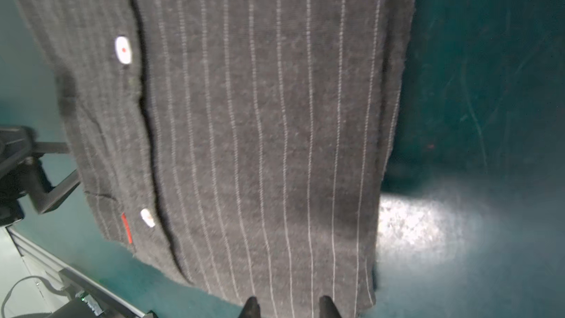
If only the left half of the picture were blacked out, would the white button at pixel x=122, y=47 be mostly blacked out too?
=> Yes
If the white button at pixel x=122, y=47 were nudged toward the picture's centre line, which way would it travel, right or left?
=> Right
